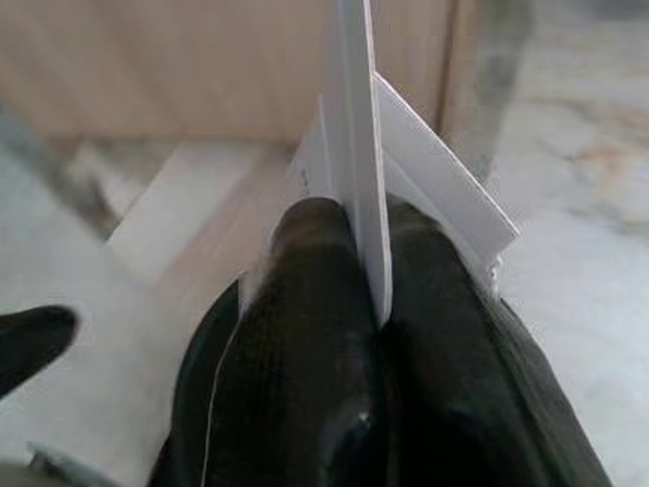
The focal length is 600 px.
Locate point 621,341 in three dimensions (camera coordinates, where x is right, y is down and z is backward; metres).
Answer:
(0.352, 0.115, -0.751)

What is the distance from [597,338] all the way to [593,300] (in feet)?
0.16

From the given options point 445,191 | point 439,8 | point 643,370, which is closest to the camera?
point 445,191

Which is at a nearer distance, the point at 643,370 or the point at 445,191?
the point at 445,191

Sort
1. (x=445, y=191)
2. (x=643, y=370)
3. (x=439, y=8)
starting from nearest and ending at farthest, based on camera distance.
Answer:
(x=445, y=191)
(x=439, y=8)
(x=643, y=370)

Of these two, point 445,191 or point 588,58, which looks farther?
point 588,58

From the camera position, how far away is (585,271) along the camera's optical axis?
30.90 inches

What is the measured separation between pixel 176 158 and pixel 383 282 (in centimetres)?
89.9

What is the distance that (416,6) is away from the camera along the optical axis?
492mm

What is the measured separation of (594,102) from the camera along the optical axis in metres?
0.86

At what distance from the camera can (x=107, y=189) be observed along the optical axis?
0.92m

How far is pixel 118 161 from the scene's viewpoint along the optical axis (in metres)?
0.94

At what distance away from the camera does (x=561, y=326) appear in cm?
76.4

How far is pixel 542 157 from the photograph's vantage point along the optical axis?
2.766 feet

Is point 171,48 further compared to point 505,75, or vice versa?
point 505,75

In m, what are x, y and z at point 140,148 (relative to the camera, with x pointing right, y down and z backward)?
(-0.261, -0.135, -0.836)

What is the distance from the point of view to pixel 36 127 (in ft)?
2.65

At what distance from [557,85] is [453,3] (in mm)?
454

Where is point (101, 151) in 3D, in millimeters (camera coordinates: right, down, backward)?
(-323, -134, -852)

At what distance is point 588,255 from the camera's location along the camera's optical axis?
791 millimetres

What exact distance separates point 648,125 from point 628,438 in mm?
412

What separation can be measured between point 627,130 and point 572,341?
0.31 meters

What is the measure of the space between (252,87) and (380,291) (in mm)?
610
